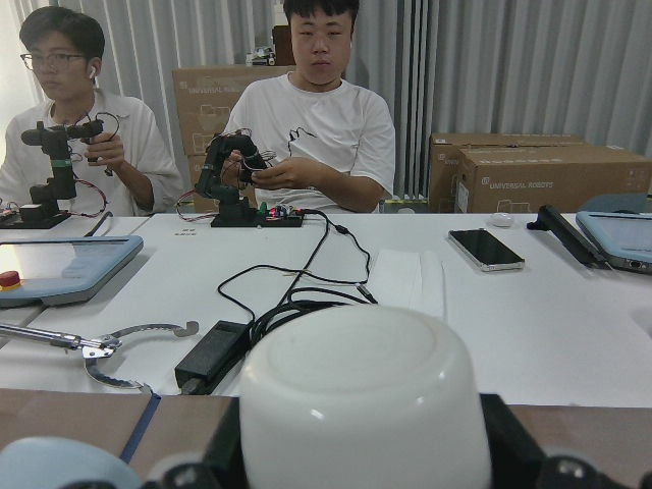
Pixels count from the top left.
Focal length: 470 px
lateral and vertical TCP move to the cup (millimeters; positive means right and up) ... (-4, 26)
the cup camera range (millimeters) ... 107
